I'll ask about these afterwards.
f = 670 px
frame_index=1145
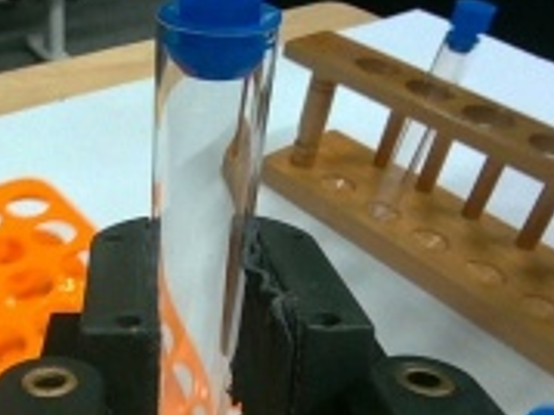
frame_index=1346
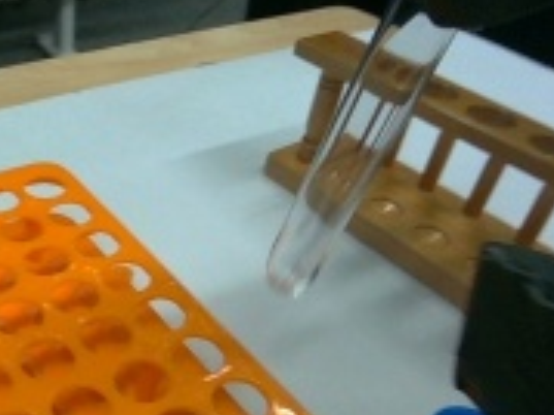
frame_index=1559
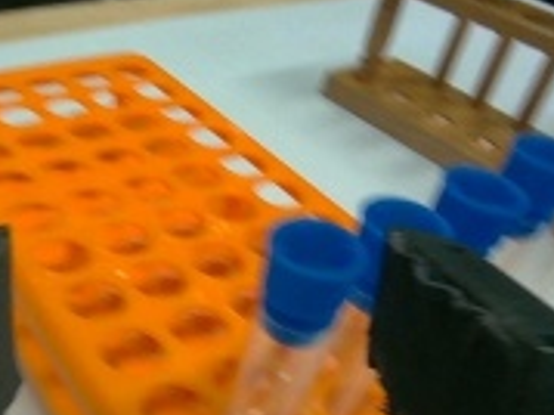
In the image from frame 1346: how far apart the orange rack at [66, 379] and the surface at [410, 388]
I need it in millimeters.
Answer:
About 160 millimetres.
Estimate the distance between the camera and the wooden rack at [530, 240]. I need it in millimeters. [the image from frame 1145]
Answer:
Somewhere near 369 millimetres.
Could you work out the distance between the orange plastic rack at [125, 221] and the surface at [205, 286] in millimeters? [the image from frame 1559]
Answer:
Close to 40 millimetres.
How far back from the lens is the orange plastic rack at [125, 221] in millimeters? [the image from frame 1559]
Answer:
Roughly 228 millimetres from the viewpoint.
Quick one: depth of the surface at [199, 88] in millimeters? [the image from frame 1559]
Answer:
433 millimetres from the camera.
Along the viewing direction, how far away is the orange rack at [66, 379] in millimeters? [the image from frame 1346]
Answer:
The camera is 202 millimetres from the orange rack at [66, 379].
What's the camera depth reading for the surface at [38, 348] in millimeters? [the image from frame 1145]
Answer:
Looks like 209 millimetres.
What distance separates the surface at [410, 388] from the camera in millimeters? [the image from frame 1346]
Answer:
Roughly 303 millimetres.
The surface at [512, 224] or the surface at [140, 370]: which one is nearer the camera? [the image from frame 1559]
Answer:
That's the surface at [512, 224].
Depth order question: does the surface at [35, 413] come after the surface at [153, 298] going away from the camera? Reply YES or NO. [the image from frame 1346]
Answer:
NO
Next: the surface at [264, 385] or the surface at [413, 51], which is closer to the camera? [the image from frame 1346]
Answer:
The surface at [413, 51] is closer.
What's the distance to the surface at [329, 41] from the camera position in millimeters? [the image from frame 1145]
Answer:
That's 371 millimetres.
